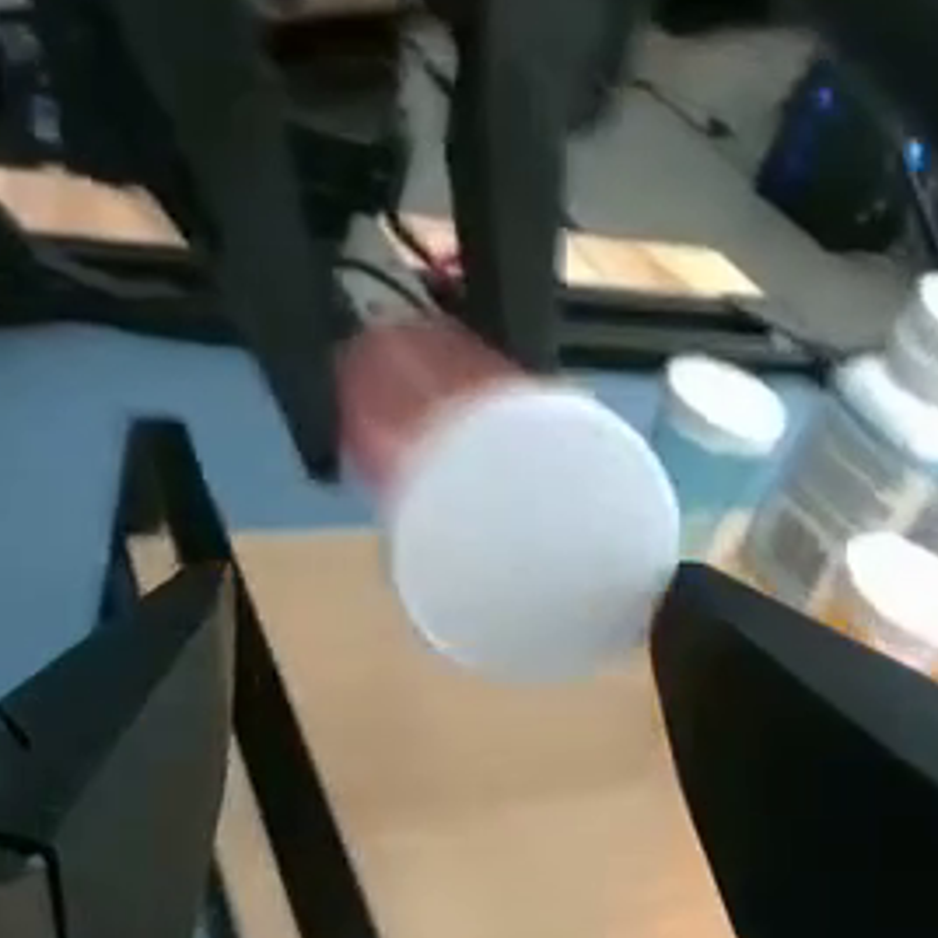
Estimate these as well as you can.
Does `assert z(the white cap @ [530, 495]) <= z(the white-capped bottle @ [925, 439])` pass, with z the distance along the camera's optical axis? yes
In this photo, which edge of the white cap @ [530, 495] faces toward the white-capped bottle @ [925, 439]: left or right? right
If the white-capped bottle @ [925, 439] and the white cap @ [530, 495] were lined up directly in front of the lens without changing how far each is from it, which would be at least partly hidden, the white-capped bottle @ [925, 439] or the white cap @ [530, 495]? the white-capped bottle
